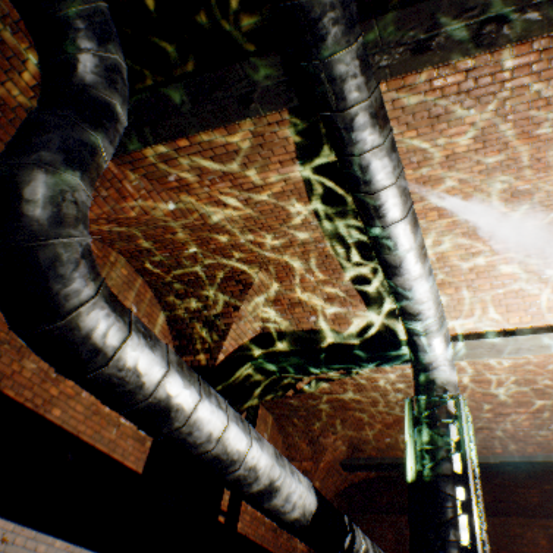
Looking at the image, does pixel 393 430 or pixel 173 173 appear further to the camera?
pixel 393 430

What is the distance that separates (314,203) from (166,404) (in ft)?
10.2

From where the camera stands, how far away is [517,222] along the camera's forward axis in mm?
5625

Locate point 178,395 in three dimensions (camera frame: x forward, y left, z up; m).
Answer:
(3.89, 0.77, -0.93)

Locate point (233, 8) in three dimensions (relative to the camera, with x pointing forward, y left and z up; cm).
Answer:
(392, 37, 235)

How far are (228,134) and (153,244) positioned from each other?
2.64m

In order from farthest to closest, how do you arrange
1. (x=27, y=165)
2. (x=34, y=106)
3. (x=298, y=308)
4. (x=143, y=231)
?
(x=298, y=308) → (x=143, y=231) → (x=34, y=106) → (x=27, y=165)

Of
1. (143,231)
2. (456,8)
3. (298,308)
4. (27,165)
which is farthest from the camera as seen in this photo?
(298,308)

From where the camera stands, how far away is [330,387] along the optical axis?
9712 millimetres

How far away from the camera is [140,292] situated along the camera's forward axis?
7.68 meters

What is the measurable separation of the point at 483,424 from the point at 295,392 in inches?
160

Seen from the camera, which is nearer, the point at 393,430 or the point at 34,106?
the point at 34,106

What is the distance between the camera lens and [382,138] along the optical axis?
4.28 m

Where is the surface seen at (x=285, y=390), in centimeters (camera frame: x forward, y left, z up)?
(936, -19, -218)

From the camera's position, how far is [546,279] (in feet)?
20.2

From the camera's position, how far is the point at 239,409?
8840mm

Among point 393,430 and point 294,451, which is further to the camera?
point 294,451

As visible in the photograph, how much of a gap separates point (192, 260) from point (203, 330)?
4.57ft

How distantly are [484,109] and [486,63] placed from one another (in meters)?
0.56

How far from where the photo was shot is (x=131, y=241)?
697cm

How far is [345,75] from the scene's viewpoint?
12.4ft

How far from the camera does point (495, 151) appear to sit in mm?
4847

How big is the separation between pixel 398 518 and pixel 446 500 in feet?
35.2
